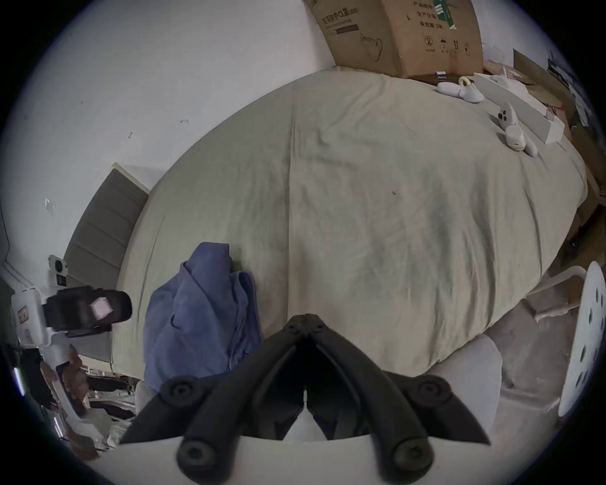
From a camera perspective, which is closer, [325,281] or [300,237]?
[325,281]

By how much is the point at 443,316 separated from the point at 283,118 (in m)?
0.547

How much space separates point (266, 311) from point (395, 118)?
0.383 m

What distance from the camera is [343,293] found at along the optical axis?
0.544 feet

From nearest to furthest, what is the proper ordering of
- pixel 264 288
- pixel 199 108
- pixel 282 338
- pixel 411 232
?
pixel 282 338 → pixel 411 232 → pixel 264 288 → pixel 199 108

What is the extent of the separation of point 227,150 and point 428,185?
1.753ft

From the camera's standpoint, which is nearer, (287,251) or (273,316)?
(273,316)

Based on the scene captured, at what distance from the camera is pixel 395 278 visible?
15.2 cm

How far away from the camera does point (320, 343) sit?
72 millimetres

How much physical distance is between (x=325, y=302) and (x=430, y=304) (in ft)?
0.328

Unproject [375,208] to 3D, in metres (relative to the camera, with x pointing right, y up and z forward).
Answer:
(0.083, 0.040, 0.193)

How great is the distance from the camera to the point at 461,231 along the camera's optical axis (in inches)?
5.44

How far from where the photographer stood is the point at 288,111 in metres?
0.440

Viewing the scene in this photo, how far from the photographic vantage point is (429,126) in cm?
21.7

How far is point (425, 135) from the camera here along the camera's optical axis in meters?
0.212

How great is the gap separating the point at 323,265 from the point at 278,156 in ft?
0.814

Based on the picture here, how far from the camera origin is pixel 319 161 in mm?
268

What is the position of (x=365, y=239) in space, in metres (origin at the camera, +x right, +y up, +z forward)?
(0.065, 0.003, 0.182)

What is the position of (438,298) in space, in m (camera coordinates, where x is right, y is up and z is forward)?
(0.121, -0.049, 0.126)

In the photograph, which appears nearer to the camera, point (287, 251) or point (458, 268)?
point (458, 268)

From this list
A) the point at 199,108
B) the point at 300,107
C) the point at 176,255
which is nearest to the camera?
the point at 176,255

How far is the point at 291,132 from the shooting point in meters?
0.360

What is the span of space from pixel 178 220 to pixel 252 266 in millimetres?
335
